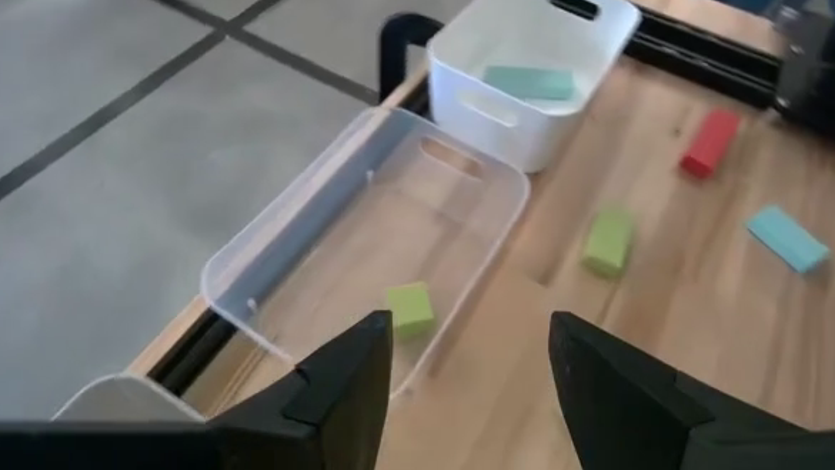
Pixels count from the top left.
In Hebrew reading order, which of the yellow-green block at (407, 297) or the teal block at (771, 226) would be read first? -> the teal block
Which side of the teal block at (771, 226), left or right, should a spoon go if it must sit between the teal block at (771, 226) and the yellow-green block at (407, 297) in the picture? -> left
